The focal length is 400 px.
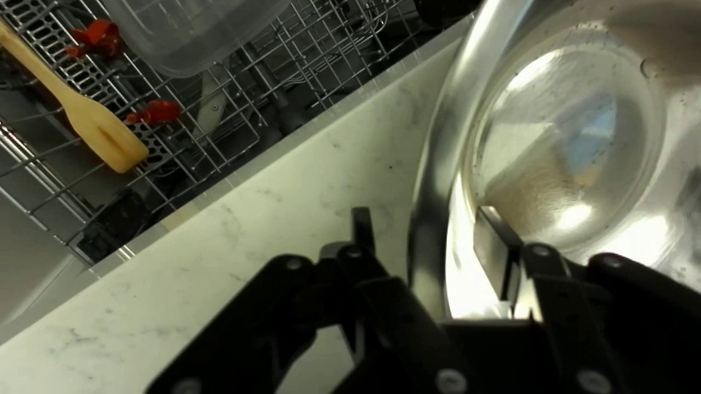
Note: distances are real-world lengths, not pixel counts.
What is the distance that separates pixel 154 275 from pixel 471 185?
17.8 cm

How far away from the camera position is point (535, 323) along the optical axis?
0.312 ft

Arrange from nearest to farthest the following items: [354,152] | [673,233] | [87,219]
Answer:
[354,152], [673,233], [87,219]

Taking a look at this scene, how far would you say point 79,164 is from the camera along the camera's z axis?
0.500 meters

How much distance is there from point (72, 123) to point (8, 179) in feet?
0.519

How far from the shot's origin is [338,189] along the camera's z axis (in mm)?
217

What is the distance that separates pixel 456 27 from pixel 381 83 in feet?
0.193

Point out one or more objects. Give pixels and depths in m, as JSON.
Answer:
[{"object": "bowl", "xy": [569, 131], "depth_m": 0.241}, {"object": "wooden spatula", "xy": [101, 131], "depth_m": 0.515}]

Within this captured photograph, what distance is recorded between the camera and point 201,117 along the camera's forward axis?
0.568 m

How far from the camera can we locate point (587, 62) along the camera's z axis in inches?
8.93

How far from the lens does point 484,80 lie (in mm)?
116

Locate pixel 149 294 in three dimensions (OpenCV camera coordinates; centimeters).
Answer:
(-10.6, 5.0, 20.9)

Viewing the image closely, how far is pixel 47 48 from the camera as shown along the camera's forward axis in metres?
0.482

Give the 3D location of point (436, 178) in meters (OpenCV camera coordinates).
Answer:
(0.026, -0.006, 0.123)

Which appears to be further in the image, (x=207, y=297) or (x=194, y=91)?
(x=194, y=91)

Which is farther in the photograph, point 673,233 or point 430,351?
point 673,233

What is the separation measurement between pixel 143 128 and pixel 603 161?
1.710ft

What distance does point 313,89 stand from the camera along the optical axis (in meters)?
0.558
